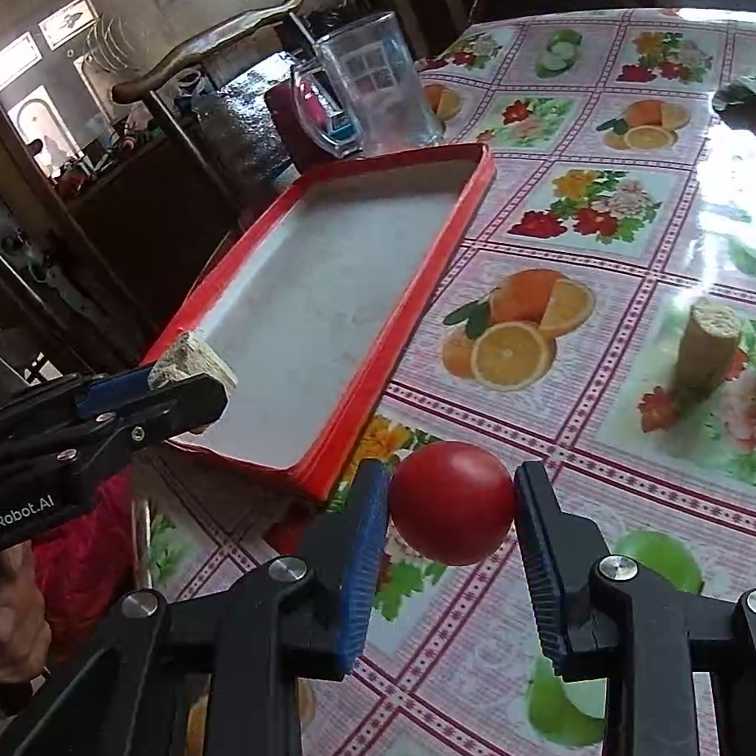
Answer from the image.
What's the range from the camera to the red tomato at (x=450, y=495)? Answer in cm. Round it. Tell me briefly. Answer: From the lens, the red tomato at (x=450, y=495) is about 11 cm away.
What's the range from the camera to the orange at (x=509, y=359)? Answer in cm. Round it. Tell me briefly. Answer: From the lens, the orange at (x=509, y=359) is about 26 cm away.
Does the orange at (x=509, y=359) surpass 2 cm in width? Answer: Yes
